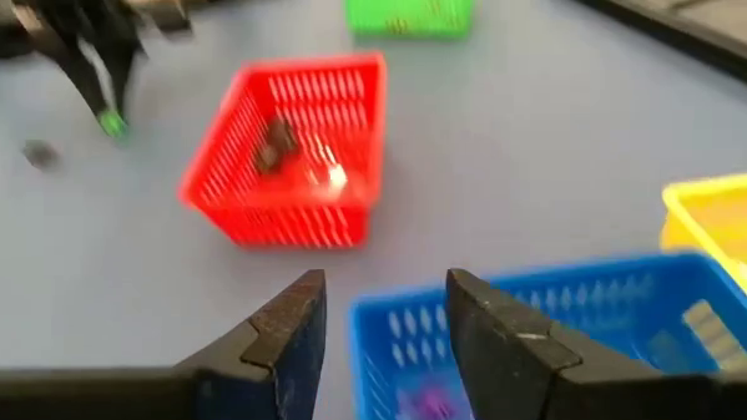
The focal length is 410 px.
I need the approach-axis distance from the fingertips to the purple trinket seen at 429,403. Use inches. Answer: Approx. 2.2 in.
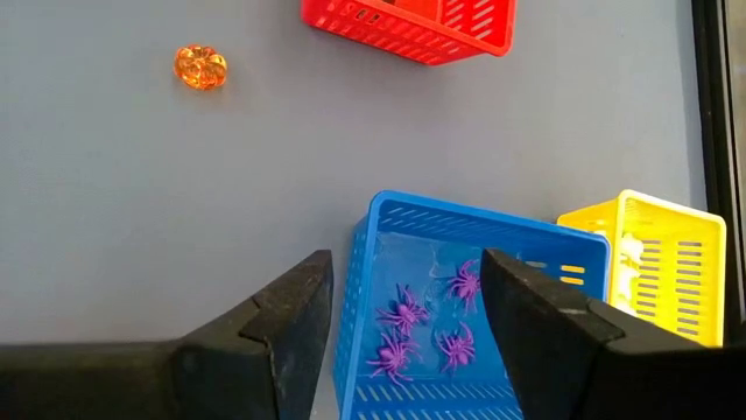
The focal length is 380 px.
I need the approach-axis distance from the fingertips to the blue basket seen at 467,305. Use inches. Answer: Approx. 4.4 in.
